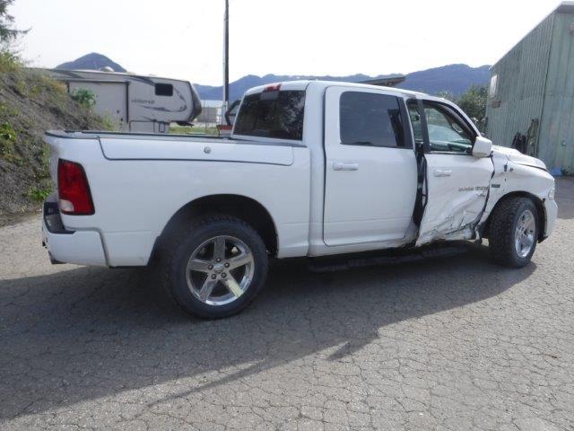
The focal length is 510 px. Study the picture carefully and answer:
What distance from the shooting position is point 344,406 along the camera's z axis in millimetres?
2908

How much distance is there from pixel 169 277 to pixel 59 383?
1.05 meters

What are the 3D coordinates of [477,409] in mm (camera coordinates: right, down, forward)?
(1108, 1124, 2939)

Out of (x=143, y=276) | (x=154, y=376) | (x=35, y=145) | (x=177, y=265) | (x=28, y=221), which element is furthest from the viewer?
(x=35, y=145)

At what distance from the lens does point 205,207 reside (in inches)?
160

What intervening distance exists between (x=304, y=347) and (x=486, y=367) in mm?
1248

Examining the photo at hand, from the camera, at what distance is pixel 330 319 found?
417 cm

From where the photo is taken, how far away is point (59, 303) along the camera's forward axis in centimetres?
436

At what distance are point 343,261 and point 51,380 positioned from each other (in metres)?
2.63

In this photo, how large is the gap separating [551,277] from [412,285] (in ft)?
5.44

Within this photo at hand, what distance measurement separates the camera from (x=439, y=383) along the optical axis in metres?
3.20

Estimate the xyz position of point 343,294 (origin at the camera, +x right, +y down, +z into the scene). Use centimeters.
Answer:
(54, 74, 478)

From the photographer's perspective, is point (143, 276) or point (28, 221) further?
point (28, 221)

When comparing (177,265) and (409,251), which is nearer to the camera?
(177,265)

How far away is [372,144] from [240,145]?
4.38ft

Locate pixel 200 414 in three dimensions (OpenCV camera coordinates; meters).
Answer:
(-0.48, 1.10, 2.79)

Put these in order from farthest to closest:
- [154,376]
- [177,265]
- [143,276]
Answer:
[143,276] → [177,265] → [154,376]

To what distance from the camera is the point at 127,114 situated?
1942 centimetres

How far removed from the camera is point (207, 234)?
3.86 metres

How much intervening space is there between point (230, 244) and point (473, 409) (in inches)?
83.6

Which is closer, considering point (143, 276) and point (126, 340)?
point (126, 340)

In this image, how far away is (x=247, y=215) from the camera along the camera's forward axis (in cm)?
427

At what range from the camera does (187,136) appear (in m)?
4.63
